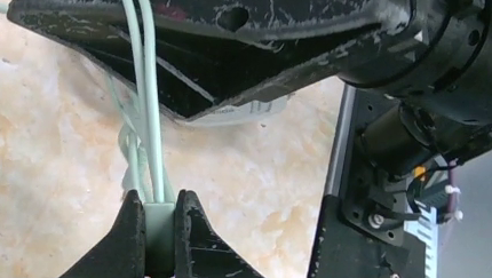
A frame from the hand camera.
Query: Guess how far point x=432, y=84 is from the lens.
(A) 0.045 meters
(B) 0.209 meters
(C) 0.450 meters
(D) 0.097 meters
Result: B
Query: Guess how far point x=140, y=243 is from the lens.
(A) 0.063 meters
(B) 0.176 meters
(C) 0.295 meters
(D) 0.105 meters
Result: D
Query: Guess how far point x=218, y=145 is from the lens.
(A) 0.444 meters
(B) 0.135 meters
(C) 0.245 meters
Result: A
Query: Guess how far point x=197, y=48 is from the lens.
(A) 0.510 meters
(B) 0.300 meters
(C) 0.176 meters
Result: C
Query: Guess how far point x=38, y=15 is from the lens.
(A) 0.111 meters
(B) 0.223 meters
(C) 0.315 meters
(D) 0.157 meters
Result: D
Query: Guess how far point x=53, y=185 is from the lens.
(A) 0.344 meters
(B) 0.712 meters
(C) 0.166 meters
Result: A
